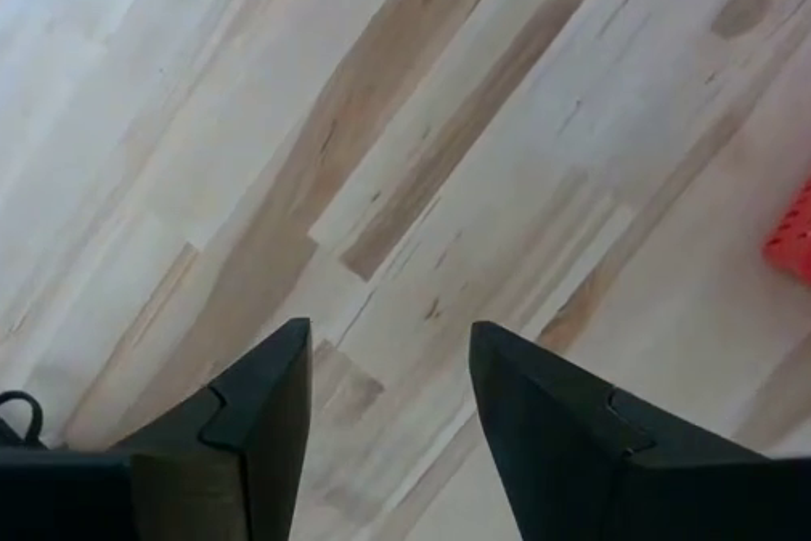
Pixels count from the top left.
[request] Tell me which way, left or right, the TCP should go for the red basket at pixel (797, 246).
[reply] The red basket at pixel (797, 246)? right.
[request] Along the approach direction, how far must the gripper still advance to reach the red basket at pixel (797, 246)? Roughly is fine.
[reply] Around 10 cm to go.
